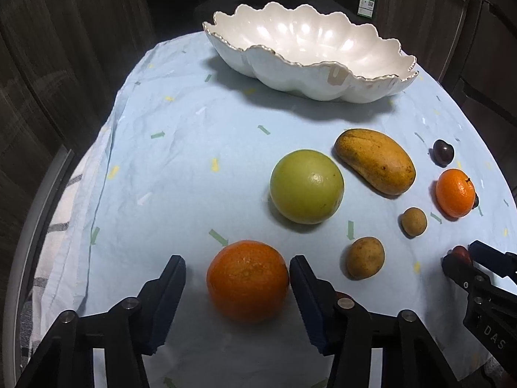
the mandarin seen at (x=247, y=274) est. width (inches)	1.6
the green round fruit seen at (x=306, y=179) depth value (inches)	4.9
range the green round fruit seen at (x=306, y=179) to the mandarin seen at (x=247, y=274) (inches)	2.4
